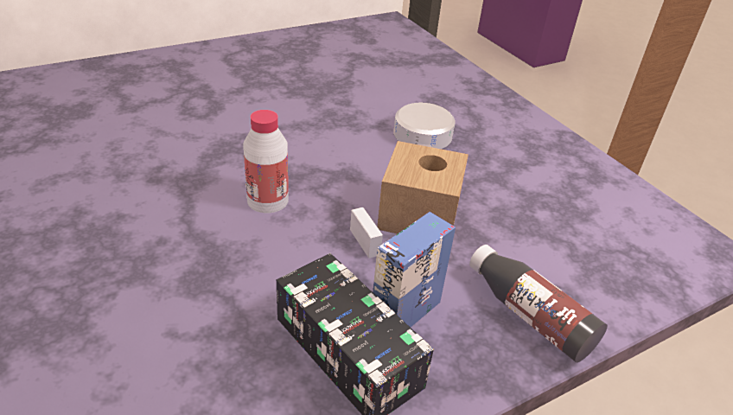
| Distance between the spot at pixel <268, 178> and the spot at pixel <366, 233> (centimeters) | 13.2 centimetres |
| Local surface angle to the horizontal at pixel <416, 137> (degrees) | 90 degrees |
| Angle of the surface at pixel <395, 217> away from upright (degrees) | 0 degrees |
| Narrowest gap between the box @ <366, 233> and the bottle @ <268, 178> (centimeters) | 8.8 centimetres |
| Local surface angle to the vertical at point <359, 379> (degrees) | 0 degrees |
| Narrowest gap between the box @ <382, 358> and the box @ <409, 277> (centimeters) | 0.7 centimetres |
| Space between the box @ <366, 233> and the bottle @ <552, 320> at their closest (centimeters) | 9.7 centimetres |
